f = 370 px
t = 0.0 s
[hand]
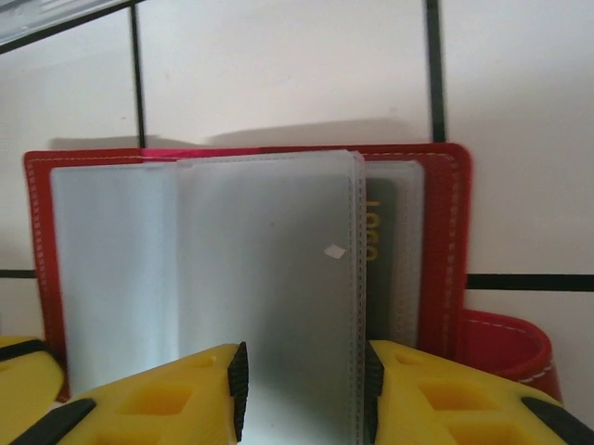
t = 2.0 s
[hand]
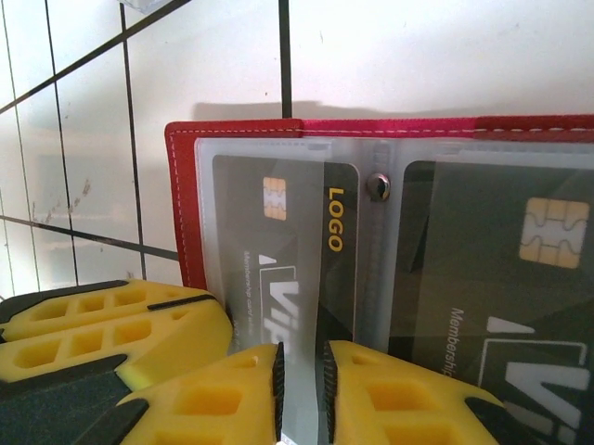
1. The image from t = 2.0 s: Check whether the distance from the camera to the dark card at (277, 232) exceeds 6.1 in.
nope
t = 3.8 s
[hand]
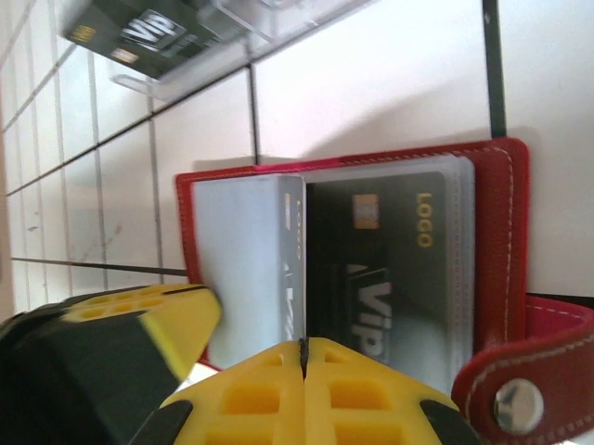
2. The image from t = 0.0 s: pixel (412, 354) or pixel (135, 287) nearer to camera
pixel (412, 354)
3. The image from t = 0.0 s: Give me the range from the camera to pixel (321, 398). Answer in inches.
3.8
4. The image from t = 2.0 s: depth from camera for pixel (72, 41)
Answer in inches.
8.1
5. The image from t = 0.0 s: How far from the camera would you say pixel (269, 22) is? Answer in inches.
4.3
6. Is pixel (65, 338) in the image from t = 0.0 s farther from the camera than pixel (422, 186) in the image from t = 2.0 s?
yep
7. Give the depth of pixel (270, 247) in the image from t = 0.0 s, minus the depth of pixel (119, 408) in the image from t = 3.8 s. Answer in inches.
-1.9
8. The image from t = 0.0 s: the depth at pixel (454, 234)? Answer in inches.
3.5
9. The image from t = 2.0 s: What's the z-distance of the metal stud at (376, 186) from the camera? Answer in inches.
3.2
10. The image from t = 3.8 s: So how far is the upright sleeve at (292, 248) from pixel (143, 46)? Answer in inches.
5.1
